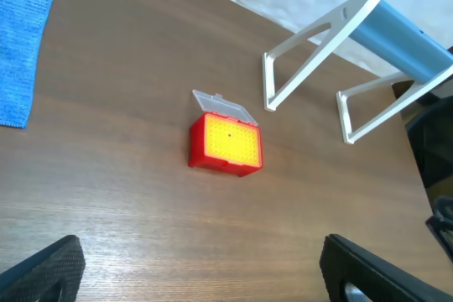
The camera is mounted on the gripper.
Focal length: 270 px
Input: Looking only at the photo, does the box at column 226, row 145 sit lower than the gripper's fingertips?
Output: No.
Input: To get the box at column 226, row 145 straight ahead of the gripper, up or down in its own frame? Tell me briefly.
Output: It's down in the gripper's frame.
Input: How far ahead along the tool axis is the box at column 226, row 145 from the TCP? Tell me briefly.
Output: About 36.0 cm.
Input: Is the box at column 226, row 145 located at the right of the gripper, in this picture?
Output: yes
